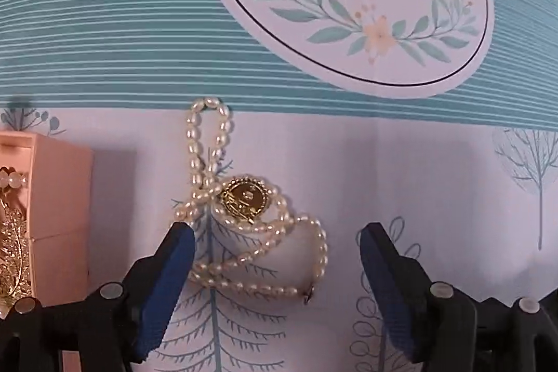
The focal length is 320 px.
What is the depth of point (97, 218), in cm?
12.8
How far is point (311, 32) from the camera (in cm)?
15.7
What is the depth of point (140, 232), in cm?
13.1
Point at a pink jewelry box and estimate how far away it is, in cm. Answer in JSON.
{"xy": [54, 161], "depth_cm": 9.6}
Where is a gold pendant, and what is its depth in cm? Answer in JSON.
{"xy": [244, 197], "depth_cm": 14.0}
